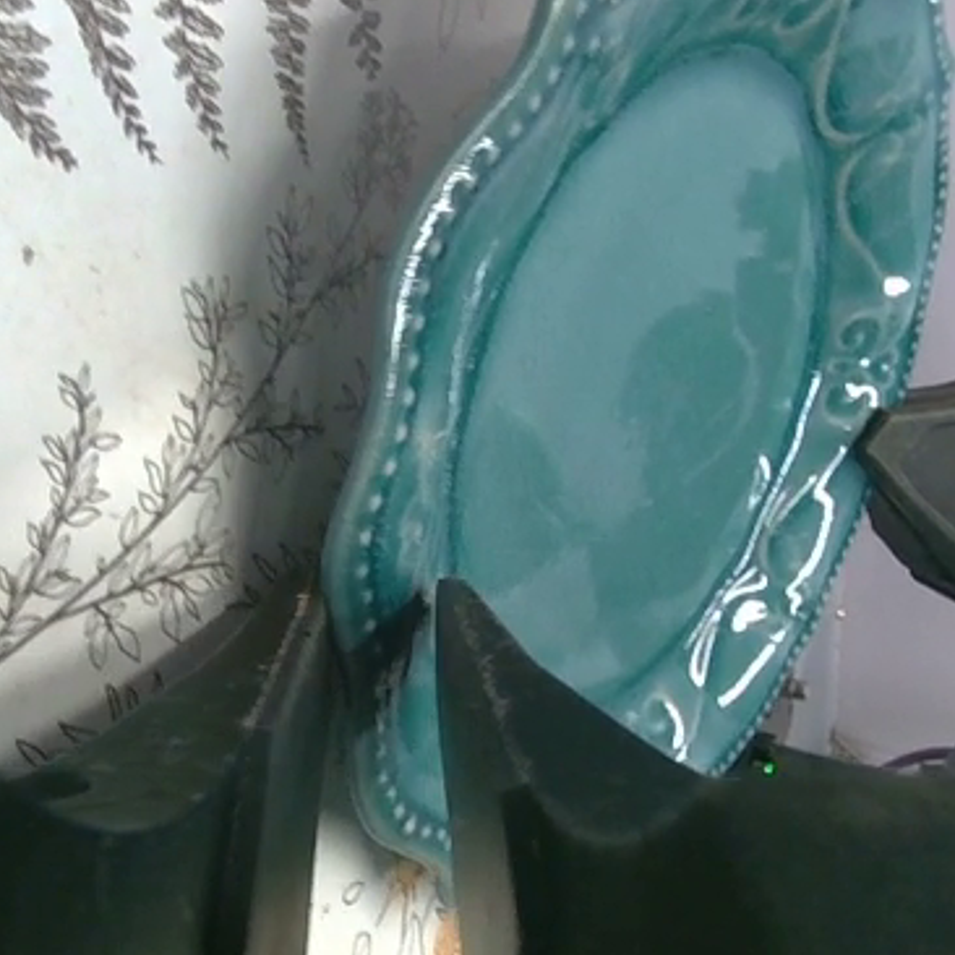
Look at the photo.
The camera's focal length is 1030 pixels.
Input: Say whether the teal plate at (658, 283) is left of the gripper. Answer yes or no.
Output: no
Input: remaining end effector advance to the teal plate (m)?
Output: about 0.075 m
